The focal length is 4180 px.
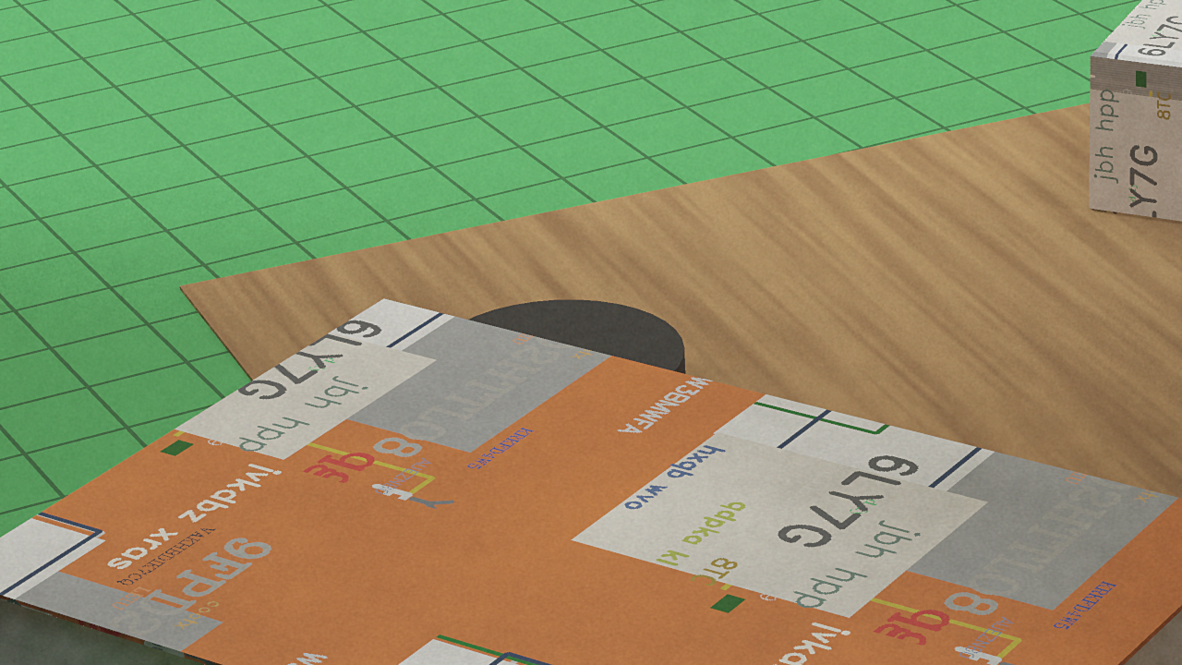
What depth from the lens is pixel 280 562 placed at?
70.8cm

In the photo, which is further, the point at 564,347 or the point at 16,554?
the point at 564,347

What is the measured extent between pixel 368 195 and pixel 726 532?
24.7cm

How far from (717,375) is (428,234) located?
0.100 meters

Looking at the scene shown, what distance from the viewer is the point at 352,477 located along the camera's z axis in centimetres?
73.5

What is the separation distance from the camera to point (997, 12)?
1023 mm

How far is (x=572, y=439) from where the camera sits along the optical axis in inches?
29.33

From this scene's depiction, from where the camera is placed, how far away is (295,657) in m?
0.678

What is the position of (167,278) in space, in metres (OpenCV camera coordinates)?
(-0.091, -0.012, 0.901)

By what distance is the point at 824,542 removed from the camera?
0.706m

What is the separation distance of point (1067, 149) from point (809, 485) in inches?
9.35

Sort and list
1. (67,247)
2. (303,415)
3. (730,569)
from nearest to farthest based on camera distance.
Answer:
1. (730,569)
2. (303,415)
3. (67,247)

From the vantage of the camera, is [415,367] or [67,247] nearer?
[415,367]

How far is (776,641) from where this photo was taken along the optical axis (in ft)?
2.218

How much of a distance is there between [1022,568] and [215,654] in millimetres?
134

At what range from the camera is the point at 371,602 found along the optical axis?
69.4 centimetres

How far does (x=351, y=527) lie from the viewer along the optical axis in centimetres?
71.8

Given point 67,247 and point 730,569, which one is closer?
point 730,569

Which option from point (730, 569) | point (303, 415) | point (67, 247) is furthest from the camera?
point (67, 247)

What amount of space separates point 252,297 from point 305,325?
19mm

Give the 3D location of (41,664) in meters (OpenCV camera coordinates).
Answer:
(-0.093, 0.056, 0.705)

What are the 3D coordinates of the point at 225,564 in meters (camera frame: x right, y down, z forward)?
(-0.062, 0.039, 0.708)

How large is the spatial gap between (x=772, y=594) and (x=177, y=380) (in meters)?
0.204
